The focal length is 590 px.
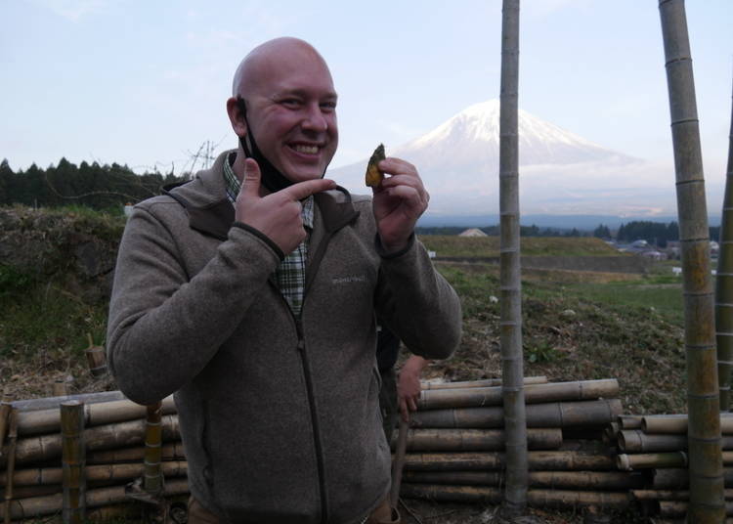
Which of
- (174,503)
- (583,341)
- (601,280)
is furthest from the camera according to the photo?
(601,280)

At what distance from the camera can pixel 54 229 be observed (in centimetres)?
770

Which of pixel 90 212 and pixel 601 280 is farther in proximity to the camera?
pixel 601 280

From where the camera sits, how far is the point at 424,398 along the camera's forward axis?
4422 millimetres

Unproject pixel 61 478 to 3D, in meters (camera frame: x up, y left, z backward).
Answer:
(-1.53, 2.16, -4.18)

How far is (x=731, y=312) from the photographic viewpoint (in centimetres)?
407

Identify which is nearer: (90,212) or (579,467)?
(579,467)

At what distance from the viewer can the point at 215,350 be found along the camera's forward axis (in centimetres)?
142

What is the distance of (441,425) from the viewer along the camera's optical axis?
4.44 m

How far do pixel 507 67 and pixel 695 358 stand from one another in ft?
7.17

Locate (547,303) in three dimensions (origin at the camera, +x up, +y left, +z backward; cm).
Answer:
(-56, -244, -796)

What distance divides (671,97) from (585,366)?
10.9ft

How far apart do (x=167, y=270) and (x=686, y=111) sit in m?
3.18

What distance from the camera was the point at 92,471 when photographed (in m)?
4.19

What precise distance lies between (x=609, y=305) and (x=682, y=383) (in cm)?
312

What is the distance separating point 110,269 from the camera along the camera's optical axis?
7.77 meters

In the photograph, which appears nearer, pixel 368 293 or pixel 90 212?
pixel 368 293

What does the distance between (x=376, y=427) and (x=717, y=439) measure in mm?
2886

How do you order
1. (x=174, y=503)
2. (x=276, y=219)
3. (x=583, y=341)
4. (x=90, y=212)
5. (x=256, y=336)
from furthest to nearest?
(x=90, y=212), (x=583, y=341), (x=174, y=503), (x=256, y=336), (x=276, y=219)

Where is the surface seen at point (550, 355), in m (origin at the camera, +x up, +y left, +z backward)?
(-0.97, -1.91, -6.13)

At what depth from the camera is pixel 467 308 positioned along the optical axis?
757cm

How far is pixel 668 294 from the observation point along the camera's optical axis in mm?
22938

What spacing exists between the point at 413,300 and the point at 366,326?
224 mm
